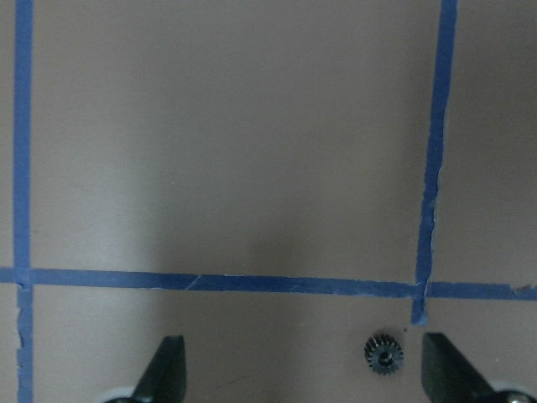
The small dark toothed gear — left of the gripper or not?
No.
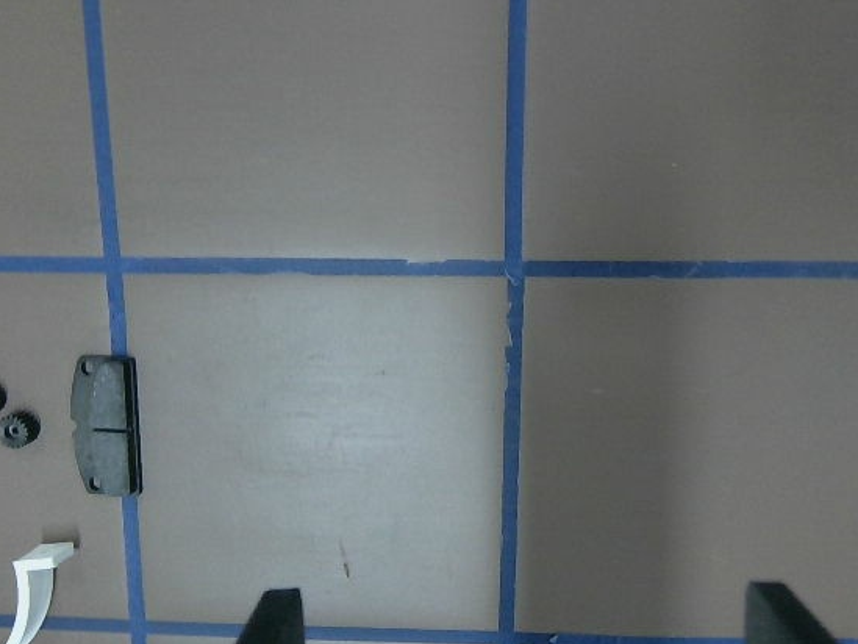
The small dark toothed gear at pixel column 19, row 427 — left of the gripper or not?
Yes.
